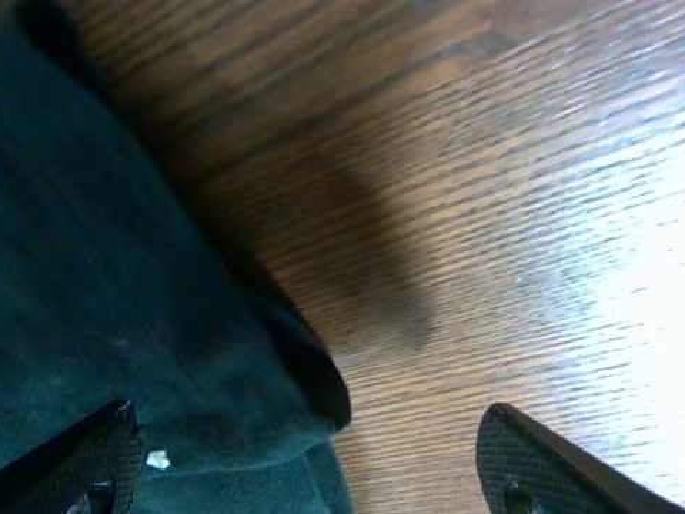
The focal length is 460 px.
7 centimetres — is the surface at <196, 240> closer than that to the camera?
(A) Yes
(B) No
(B) No
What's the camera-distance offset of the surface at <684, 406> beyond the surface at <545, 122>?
2.3 centimetres.
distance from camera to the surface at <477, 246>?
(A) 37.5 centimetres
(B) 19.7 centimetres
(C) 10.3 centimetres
(C) 10.3 centimetres
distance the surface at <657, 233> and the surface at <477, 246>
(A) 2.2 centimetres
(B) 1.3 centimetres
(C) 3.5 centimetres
(C) 3.5 centimetres
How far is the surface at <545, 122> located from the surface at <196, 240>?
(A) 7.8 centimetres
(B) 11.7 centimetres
(A) 7.8 centimetres
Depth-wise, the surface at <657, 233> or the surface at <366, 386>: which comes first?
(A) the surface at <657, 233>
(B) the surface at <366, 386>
(A) the surface at <657, 233>
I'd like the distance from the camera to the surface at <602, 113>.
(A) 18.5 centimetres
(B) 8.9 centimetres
(B) 8.9 centimetres
